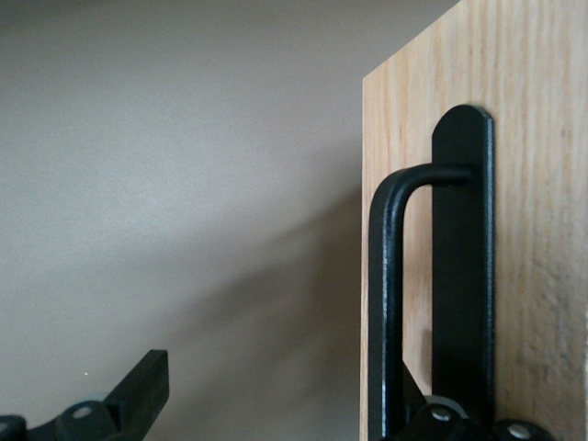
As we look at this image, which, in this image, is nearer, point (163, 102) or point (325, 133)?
point (163, 102)

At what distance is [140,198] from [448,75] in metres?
0.28

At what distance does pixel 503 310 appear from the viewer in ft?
0.37

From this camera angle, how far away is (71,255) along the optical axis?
1.039ft

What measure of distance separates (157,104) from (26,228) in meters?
0.16

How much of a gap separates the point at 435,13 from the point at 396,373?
0.42 m

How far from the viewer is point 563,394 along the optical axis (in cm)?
9.6

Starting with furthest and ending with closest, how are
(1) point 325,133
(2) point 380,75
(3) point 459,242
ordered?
1. (1) point 325,133
2. (2) point 380,75
3. (3) point 459,242

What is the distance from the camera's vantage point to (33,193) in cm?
30.8

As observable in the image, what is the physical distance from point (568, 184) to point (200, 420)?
0.36 m

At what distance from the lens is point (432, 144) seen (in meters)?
0.14

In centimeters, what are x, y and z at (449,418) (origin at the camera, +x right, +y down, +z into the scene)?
(4.3, 5.4, 9.9)

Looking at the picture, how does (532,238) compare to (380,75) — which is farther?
(380,75)

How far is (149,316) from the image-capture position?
33.4cm

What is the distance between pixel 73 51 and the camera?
310 mm

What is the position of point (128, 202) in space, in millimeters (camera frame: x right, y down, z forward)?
(-155, -21, 327)

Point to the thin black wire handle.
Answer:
[383, 303]

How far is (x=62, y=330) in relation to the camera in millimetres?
317
